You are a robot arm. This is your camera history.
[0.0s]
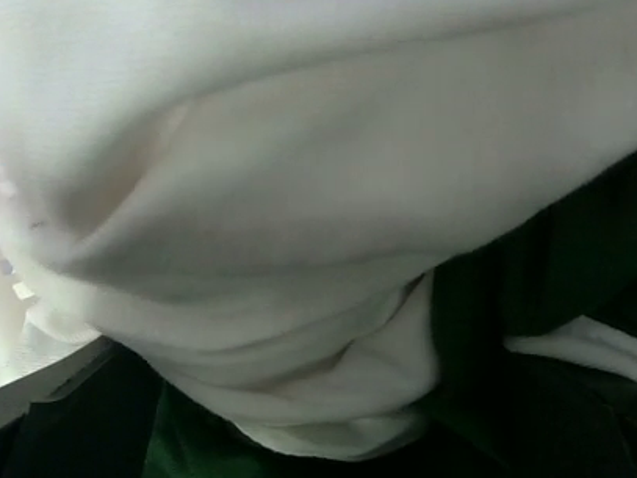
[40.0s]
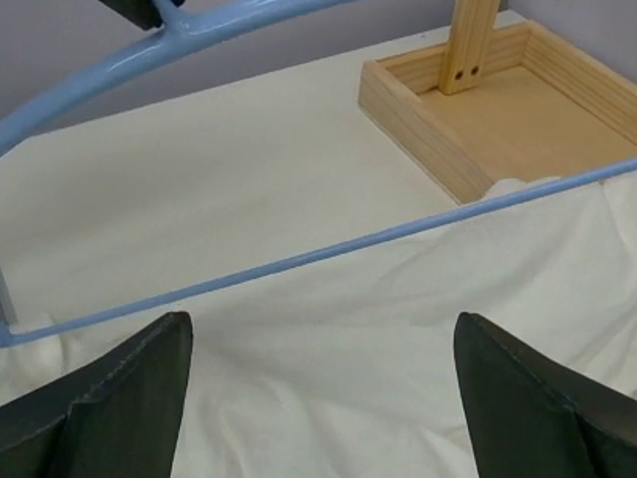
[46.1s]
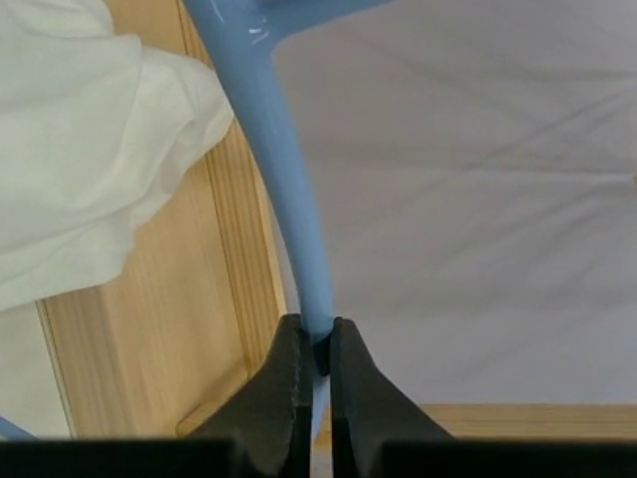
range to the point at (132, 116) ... 35.1 cm
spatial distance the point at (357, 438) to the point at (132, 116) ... 31.2 cm
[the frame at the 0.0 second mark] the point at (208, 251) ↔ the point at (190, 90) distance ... 2.2 cm
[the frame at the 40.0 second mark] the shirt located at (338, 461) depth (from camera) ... 34.5 cm
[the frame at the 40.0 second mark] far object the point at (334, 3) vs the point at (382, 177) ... The point at (382, 177)
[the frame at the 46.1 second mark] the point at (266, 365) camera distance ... 10.7 cm
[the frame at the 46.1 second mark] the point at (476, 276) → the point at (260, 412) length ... 56.0 cm
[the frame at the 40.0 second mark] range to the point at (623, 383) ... 40.6 cm
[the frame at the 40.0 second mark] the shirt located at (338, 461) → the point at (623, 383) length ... 20.6 cm
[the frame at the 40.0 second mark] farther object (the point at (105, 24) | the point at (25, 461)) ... The point at (105, 24)
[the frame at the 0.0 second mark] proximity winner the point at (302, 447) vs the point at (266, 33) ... The point at (266, 33)
